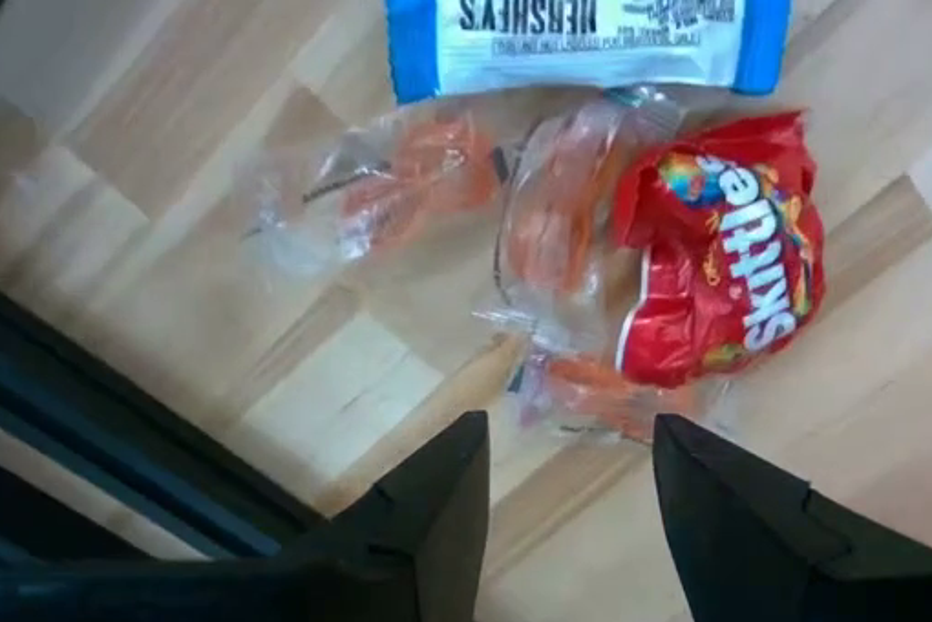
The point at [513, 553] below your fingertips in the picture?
yes

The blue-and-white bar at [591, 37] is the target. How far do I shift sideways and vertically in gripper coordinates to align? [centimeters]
right 0.5 cm / up 7.3 cm

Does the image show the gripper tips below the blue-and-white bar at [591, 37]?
yes

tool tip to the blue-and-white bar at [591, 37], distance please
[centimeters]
about 8.7 cm

